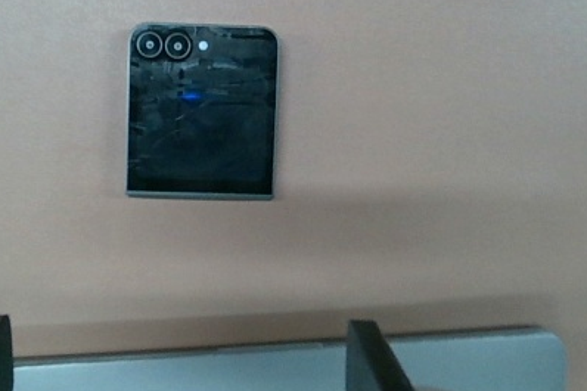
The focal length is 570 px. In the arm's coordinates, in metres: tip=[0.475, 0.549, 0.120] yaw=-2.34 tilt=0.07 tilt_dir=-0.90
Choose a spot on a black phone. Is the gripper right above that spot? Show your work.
Black phone: at (204, 80)
Where the gripper would land: (196, 230)
Offset right in the picture ≈ 0.005 m
Offset up in the picture ≈ 0.076 m
Picture right, in the arm's axes = (cos(yaw), sin(yaw)) = (cos(-2.34), sin(-2.34)) = (-0.696, -0.718)
Picture up, in the arm's axes = (-sin(yaw), cos(yaw)) = (0.718, -0.696)
Move = offset right · picture right + offset up · picture up = 0.005 · (-0.696, -0.718) + 0.076 · (0.718, -0.696) = (0.051, -0.056) m
Goal = tip + move = (0.475, 0.549) + (0.051, -0.056) = (0.526, 0.493) m
Distance to move = √(0.051² + (-0.056)²) = 0.076 m
Lined up (within 0.02 m)? 0.076 ≥ 0.02, so no
